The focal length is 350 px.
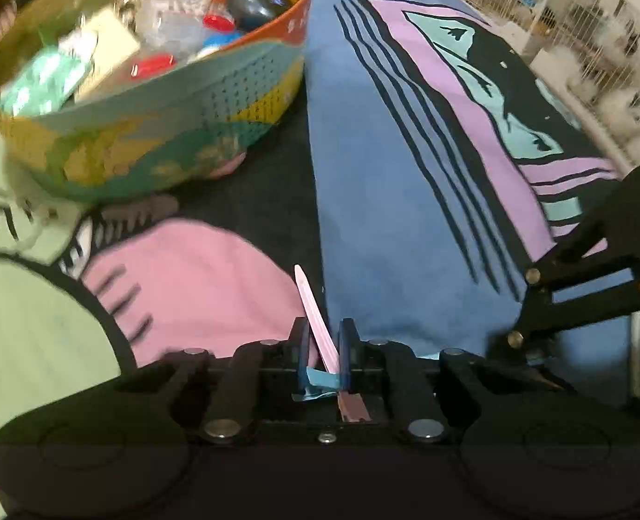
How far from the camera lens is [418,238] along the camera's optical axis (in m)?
0.184

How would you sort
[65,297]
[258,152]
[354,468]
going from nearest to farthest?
[354,468] < [65,297] < [258,152]

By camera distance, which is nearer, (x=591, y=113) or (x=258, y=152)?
(x=258, y=152)

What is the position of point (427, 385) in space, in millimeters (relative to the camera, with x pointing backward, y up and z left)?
(-76, -30, -26)

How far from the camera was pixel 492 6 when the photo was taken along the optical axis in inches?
46.44

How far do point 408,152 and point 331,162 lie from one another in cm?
5.0

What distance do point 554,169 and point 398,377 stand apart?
23.4 centimetres

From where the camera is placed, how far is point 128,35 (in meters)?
0.159

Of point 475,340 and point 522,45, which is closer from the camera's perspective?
point 475,340

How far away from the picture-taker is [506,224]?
191 mm

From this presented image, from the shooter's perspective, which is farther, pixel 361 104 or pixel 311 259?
pixel 361 104

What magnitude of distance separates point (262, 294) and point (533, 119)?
10.43 inches

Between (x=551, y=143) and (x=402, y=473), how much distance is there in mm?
289

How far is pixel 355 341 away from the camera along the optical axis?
11.7 cm

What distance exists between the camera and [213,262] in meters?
0.170

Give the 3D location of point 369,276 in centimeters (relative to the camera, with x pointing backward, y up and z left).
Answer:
(-17.4, -0.8, -2.5)

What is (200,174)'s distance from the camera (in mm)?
185

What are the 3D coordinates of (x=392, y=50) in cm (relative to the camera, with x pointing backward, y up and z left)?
(-25.2, 17.9, -6.2)

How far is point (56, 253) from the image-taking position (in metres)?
0.158

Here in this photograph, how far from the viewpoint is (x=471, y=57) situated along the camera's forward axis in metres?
0.266

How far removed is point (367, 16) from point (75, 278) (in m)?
0.327

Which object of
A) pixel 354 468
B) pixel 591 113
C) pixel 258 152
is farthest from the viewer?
pixel 591 113

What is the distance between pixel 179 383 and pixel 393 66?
0.265 m
